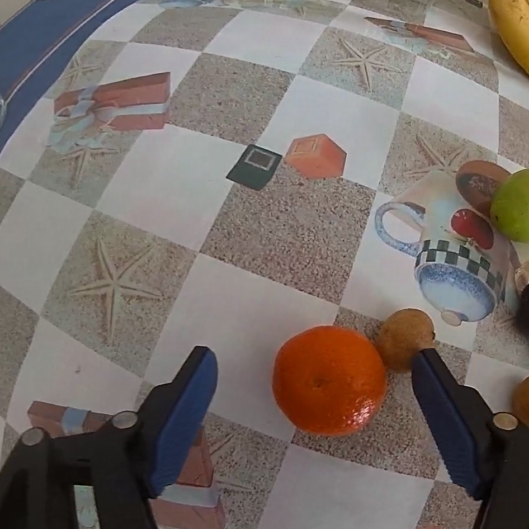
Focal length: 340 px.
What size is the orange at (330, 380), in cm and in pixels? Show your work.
True span: about 3.9 cm
Opposite edges: (273, 375), (386, 385)
Span in pixels = sqrt((386 - 273)^2 + (385 - 375)^2) = 113 px
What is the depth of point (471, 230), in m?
0.166
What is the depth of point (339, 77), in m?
0.192
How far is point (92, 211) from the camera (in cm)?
15.2
